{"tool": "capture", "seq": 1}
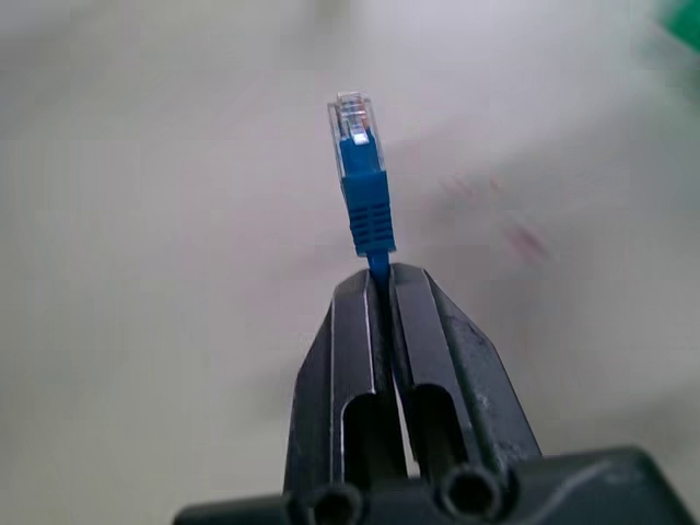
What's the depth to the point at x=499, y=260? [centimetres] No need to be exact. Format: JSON {"estimate_cm": 15}
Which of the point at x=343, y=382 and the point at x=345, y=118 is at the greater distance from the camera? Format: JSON {"estimate": "point at x=345, y=118"}
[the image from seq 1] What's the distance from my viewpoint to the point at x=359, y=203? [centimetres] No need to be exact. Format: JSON {"estimate_cm": 9}
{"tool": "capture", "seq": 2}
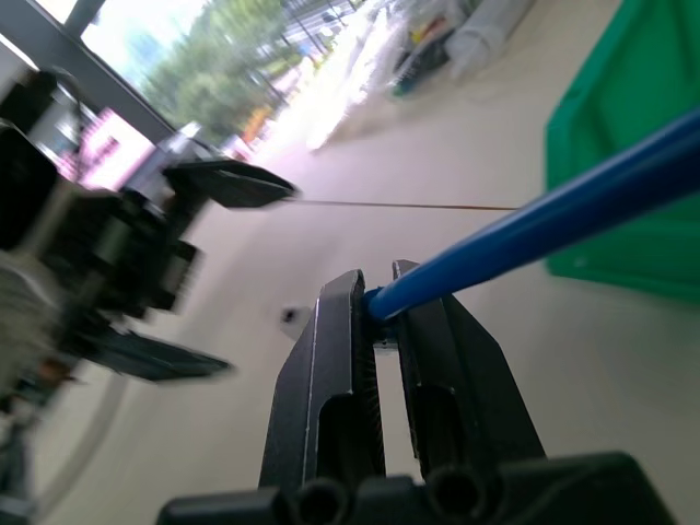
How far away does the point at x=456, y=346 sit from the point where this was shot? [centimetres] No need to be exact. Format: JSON {"estimate_cm": 7}
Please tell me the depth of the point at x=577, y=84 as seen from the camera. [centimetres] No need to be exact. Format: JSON {"estimate_cm": 17}
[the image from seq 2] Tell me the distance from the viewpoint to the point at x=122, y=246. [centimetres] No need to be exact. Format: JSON {"estimate_cm": 19}
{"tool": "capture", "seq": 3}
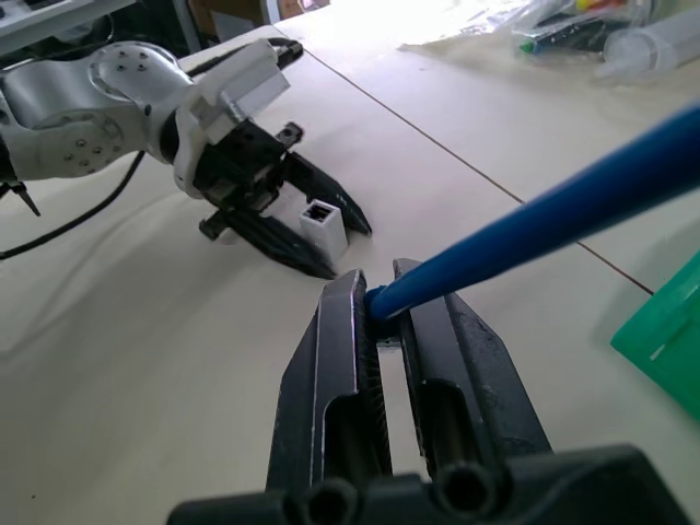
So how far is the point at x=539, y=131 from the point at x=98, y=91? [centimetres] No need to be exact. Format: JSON {"estimate_cm": 33}
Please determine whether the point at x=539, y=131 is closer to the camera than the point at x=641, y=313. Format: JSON {"estimate": false}
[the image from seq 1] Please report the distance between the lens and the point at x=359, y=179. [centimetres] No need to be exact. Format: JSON {"estimate_cm": 9}
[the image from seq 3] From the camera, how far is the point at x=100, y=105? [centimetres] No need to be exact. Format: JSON {"estimate_cm": 27}
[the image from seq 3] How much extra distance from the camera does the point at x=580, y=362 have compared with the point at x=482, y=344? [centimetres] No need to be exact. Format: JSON {"estimate_cm": 15}
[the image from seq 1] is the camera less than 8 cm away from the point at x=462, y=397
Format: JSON {"estimate": true}
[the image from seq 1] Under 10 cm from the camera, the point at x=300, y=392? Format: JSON {"estimate": true}
